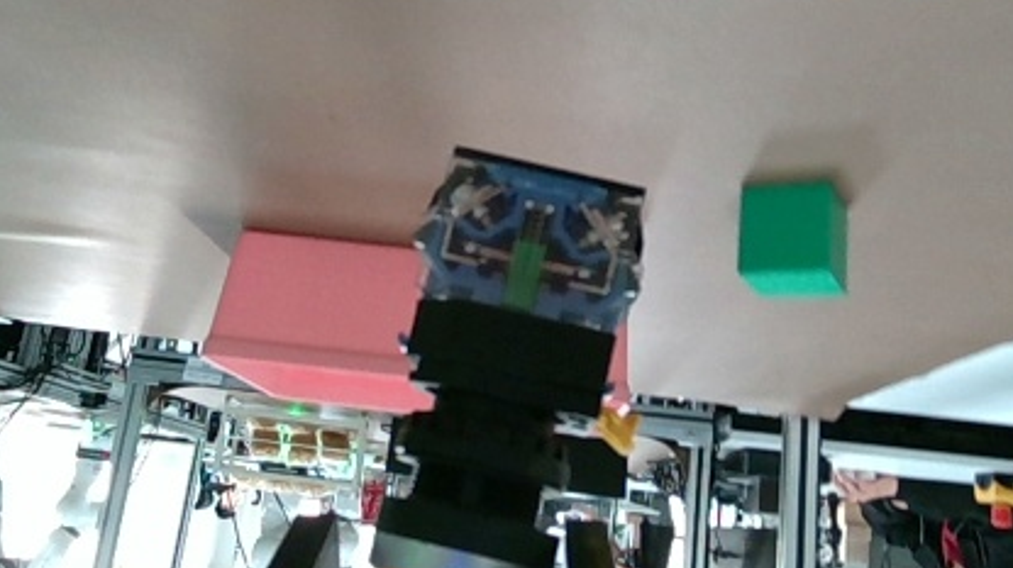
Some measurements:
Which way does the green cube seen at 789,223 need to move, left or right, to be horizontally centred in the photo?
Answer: left
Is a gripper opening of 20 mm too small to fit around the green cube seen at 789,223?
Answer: yep
